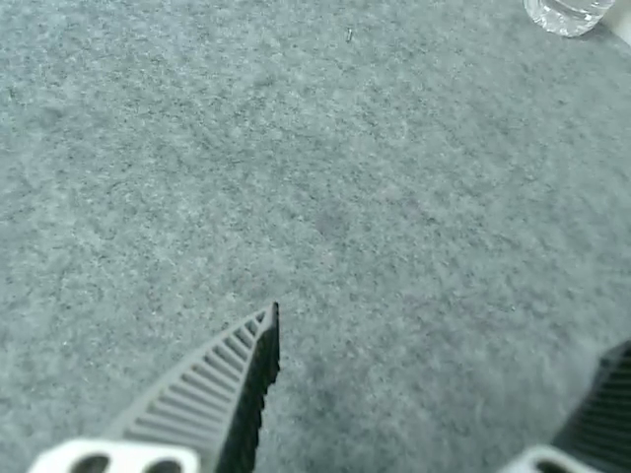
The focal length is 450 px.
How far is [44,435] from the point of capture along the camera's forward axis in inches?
4.95

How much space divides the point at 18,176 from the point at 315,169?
105mm

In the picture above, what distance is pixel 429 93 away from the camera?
214 mm

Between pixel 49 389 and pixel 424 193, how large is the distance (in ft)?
0.490

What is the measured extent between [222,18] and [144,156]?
76 mm

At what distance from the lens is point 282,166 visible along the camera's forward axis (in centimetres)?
17.7

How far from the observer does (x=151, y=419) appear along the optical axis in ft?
0.272

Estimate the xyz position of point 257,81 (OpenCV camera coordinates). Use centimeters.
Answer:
(-2.0, -6.3, 19.0)

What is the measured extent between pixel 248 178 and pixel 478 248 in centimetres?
9.6

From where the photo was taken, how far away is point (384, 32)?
22.3 cm

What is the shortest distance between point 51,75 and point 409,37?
0.163 meters

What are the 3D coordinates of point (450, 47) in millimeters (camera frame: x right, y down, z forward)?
(74, -94, 231)

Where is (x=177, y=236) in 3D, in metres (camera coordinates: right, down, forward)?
(-0.045, 0.002, 0.157)

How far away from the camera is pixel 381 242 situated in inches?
6.67

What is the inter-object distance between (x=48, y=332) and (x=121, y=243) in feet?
0.113

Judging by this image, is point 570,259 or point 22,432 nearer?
point 22,432

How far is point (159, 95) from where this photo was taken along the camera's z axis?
0.176 meters

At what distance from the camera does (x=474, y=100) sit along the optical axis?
0.220 m

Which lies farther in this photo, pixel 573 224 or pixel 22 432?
pixel 573 224

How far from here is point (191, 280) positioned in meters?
0.151

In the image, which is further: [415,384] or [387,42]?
[387,42]
